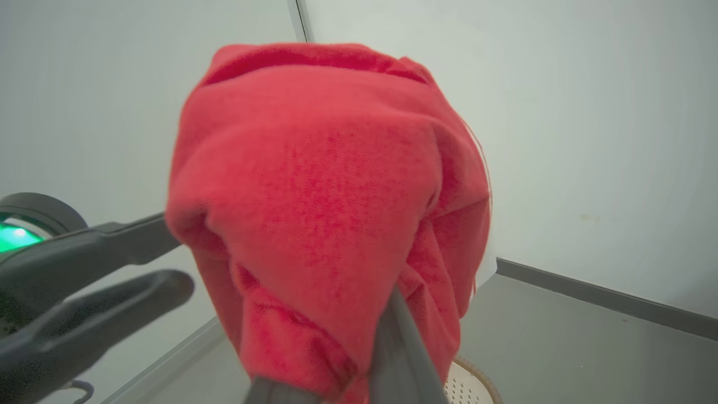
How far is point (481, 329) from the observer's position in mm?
603

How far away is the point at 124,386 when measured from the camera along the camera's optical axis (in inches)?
21.80

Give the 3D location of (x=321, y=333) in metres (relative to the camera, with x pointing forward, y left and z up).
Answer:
(0.064, 0.009, -0.026)

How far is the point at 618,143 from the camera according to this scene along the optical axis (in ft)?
1.342

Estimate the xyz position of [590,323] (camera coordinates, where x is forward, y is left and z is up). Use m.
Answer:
(0.544, -0.479, -0.208)

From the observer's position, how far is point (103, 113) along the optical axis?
1.425 ft

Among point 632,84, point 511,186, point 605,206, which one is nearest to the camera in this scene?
point 632,84

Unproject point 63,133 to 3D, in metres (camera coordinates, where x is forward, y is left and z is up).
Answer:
(0.403, 0.470, 0.143)

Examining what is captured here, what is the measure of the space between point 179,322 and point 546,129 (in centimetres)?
84.1

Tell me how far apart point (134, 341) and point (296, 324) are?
69.8 centimetres

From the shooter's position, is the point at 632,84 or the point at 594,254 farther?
the point at 594,254

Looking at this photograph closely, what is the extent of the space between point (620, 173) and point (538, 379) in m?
0.386

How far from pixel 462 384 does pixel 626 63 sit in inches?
20.41

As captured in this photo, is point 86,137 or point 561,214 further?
point 561,214

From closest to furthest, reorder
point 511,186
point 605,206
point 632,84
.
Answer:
1. point 632,84
2. point 605,206
3. point 511,186

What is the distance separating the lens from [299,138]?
2.66 inches

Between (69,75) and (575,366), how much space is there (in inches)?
39.00

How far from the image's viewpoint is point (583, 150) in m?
0.446

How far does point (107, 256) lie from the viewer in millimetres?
100

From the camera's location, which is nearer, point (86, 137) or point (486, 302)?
point (86, 137)

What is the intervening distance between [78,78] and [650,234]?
0.970 meters

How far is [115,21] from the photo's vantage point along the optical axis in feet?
1.356

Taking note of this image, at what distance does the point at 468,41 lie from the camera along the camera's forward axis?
0.478m
